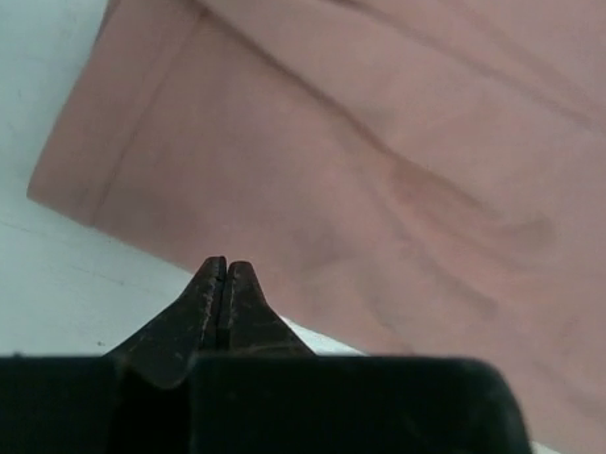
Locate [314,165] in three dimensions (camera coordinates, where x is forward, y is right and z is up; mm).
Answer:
(155, 3, 18)

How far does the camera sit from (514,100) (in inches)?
6.17

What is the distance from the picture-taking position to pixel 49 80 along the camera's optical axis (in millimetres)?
173

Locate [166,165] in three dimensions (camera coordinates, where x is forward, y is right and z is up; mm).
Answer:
(152, -41, 19)

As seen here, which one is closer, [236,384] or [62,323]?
[236,384]

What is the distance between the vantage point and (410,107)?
5.86 inches

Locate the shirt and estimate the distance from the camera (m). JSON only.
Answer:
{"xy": [390, 91], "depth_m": 0.148}

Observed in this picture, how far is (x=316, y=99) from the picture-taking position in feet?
0.51

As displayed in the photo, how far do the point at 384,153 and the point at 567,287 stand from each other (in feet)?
0.25

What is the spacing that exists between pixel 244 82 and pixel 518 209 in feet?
0.30

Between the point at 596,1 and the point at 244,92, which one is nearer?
the point at 244,92

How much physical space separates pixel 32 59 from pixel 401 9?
12.9 cm

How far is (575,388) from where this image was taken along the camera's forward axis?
189mm

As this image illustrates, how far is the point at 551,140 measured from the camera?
0.16m

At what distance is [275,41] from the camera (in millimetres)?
145

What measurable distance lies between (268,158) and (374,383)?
0.12m

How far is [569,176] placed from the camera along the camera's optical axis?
166mm

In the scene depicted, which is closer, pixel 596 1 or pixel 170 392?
pixel 170 392
